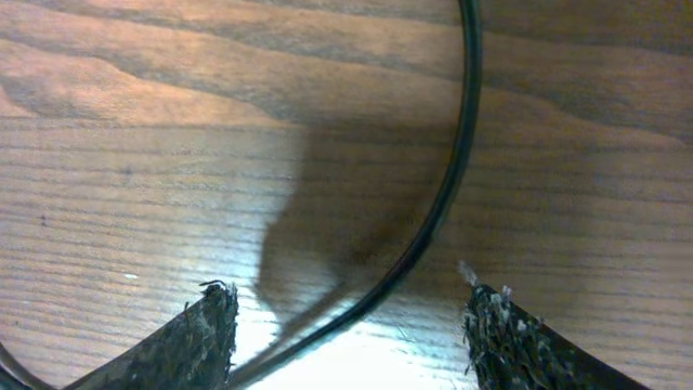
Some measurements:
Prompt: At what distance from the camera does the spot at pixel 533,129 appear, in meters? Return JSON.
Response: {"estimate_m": 0.099}

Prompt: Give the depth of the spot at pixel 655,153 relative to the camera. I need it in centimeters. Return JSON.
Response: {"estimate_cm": 9.5}

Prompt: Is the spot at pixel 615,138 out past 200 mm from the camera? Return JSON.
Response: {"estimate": false}

